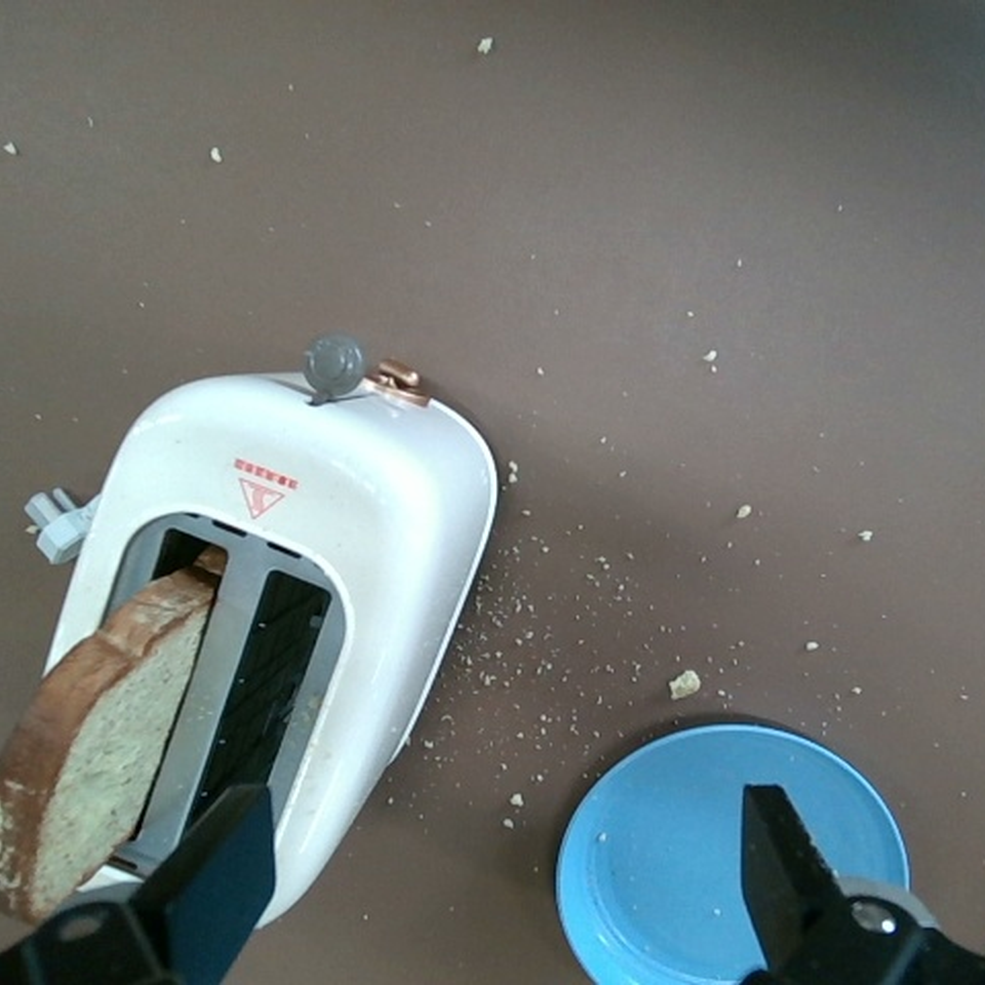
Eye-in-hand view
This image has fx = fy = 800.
(1) how far r the fingers from the slice located at (72, 778)
Answer in centimetres.
Solution: 16.4
(2) What's the distance from the claw tips to the blue plate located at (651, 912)? Answer in centimetres.
Solution: 36.7
